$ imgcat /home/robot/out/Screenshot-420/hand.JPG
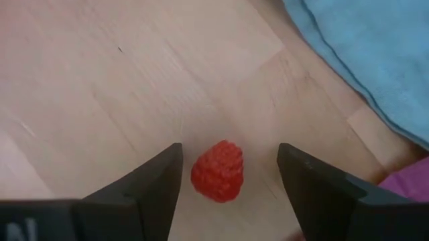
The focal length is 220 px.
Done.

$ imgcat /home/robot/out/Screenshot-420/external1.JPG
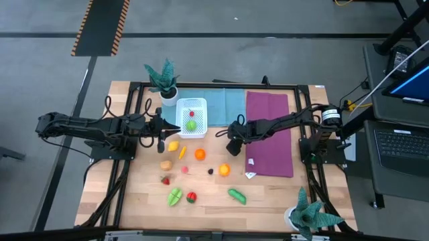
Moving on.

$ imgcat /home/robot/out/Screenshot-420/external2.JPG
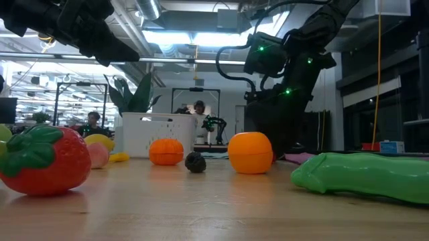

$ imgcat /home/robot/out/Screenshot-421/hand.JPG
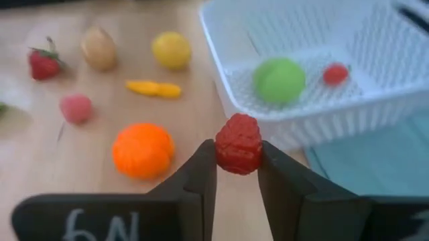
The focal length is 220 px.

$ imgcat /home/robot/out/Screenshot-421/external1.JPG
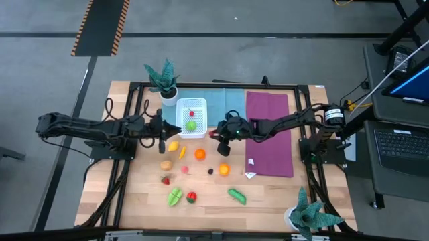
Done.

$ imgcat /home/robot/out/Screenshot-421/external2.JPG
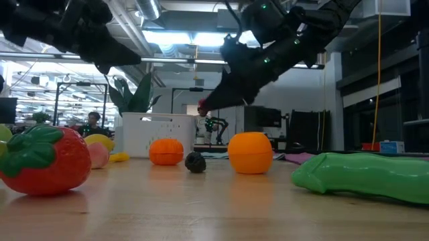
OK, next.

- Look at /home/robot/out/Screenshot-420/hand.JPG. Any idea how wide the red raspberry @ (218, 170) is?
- ~2.1 cm
